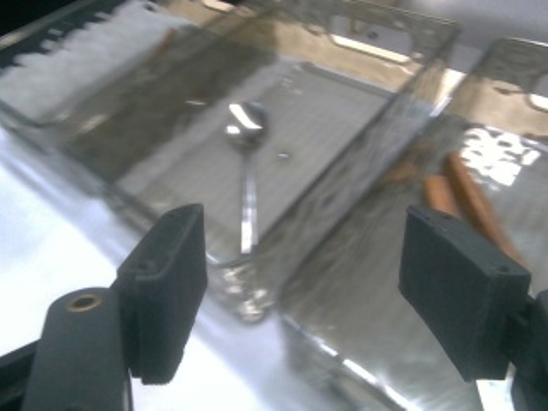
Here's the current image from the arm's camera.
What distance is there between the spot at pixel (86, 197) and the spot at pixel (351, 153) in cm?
22.2 centimetres
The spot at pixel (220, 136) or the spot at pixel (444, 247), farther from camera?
the spot at pixel (220, 136)
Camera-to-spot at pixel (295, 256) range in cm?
22.0 centimetres
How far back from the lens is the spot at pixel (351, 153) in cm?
21.3 centimetres
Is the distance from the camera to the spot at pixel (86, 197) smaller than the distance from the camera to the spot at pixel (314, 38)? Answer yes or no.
yes
